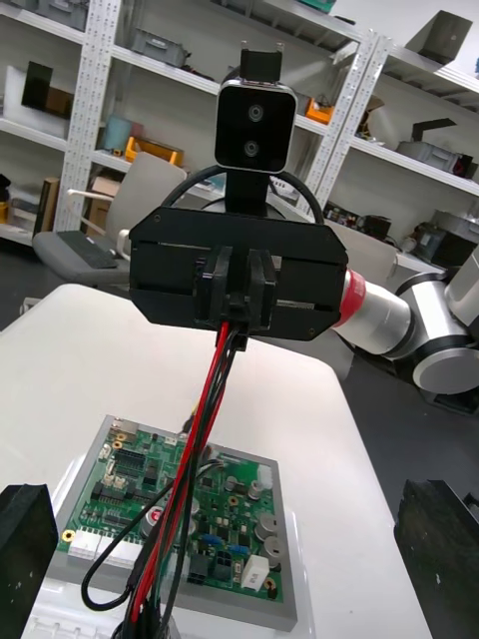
Figure out the depth difference between pixel (395,426) and the closer pixel (221,300)
A: 303 cm
B: 425 cm
C: 216 cm
Answer: C
distance from camera to pixel (423,64)?
A: 402 cm
B: 103 cm
C: 795 cm
D: 203 cm
Answer: D
How far away does the plug located at (240,302) sit from the point where this was shot?
A: 15 cm
B: 7 cm
Answer: A
